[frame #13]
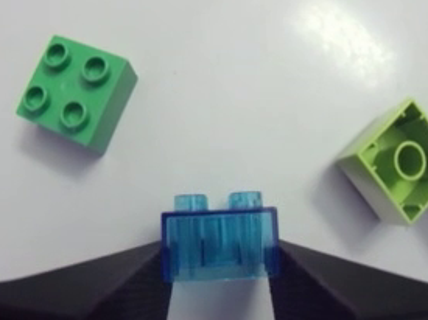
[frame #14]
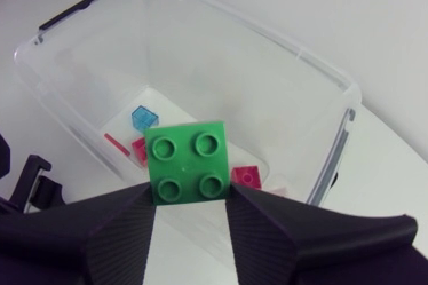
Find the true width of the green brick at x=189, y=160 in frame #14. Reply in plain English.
For the green brick at x=189, y=160 in frame #14, the width is 0.032 m.
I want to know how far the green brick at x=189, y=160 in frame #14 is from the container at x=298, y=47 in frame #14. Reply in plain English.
distance from the green brick at x=189, y=160 in frame #14 to the container at x=298, y=47 in frame #14 is roughly 0.177 m
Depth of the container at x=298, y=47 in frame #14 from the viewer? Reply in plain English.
The distance from the camera to the container at x=298, y=47 in frame #14 is 0.223 m.
